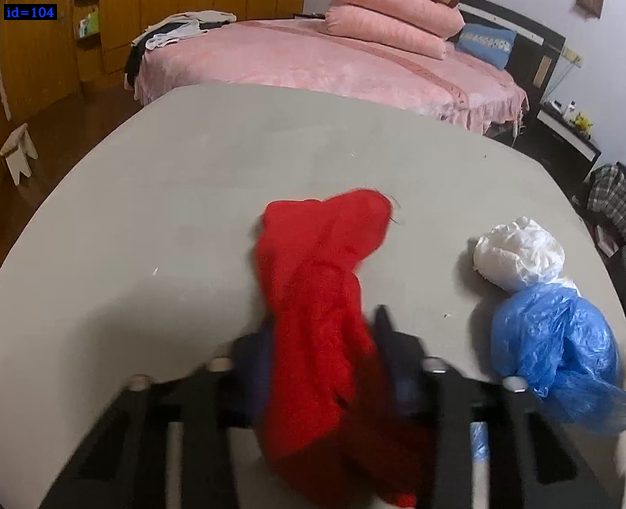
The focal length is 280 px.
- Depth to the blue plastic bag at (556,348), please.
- About 9 centimetres
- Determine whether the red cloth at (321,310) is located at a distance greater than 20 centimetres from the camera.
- Nope
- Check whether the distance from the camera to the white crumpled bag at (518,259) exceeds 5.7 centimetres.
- Yep
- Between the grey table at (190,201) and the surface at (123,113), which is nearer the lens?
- The grey table at (190,201)
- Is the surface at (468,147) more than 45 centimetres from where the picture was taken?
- Nope
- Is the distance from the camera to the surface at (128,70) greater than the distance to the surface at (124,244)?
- Yep
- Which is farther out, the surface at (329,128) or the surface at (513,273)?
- The surface at (329,128)
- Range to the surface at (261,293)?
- About 14 centimetres
